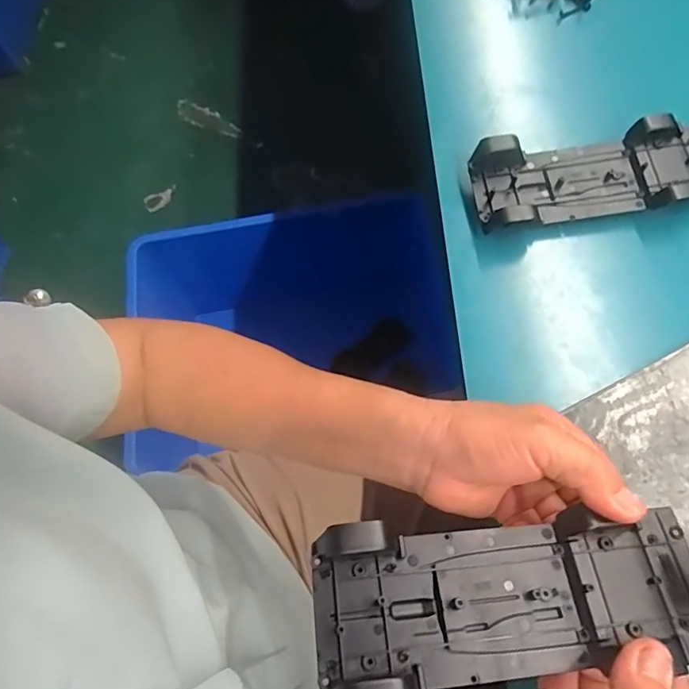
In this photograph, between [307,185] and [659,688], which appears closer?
[659,688]

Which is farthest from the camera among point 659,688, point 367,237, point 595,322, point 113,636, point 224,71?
point 224,71

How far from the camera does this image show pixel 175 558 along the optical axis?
31.5 centimetres

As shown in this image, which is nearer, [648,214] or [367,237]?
[648,214]

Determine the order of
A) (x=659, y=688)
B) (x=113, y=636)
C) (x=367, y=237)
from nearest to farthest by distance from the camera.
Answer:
(x=659, y=688) → (x=113, y=636) → (x=367, y=237)

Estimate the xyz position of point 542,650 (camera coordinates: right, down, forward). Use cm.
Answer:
(9.5, 14.6, 22.4)

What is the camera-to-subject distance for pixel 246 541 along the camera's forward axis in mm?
443

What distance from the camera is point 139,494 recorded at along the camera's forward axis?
31.3 centimetres

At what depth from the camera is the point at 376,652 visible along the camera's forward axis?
0.220 metres

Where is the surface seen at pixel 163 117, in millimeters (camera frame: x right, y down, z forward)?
(-512, -639, 1496)

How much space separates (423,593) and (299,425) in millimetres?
120

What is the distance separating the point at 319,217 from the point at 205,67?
763 mm

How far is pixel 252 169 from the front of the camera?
147.9cm

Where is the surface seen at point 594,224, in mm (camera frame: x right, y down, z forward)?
(201, -95, 408)

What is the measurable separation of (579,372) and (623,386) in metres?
0.030

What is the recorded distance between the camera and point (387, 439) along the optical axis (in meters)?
0.275

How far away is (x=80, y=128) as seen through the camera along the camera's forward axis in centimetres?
146.8

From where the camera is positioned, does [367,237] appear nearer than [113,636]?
No

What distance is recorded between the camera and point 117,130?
1488 mm

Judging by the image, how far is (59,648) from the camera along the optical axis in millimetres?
203

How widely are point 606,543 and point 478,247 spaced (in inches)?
9.47

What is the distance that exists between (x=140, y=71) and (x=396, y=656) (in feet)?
5.410

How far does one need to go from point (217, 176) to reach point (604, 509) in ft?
4.905
